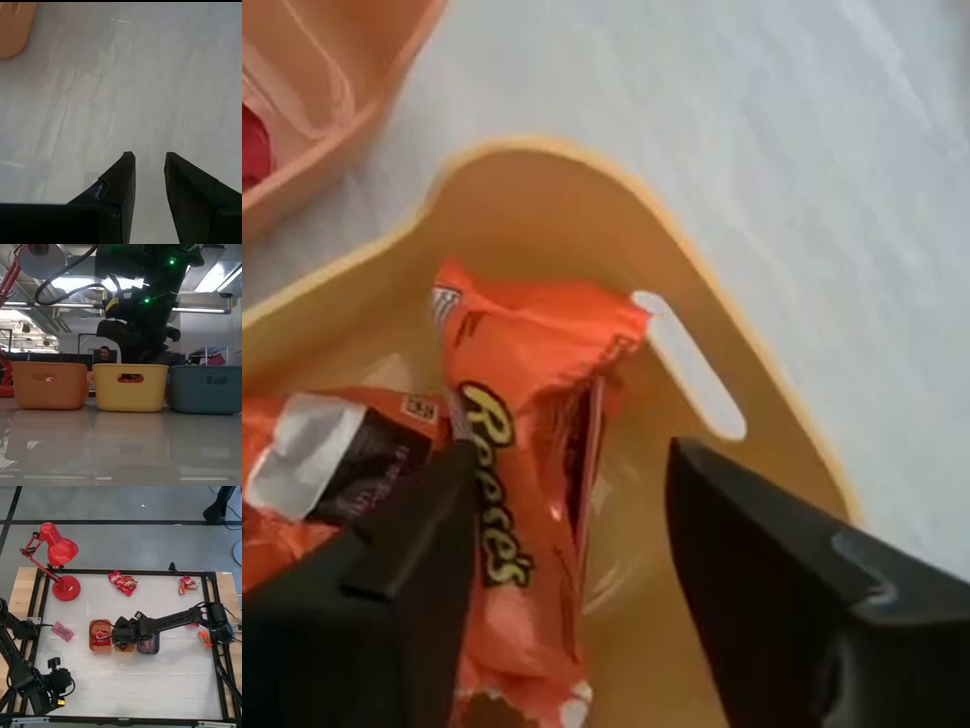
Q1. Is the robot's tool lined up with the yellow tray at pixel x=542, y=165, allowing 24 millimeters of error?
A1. Nope.

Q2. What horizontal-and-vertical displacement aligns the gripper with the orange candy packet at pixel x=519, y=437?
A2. Left: 11 millimeters / up: 9 millimeters.

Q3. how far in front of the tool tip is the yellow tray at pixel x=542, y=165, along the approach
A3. 18 millimeters.

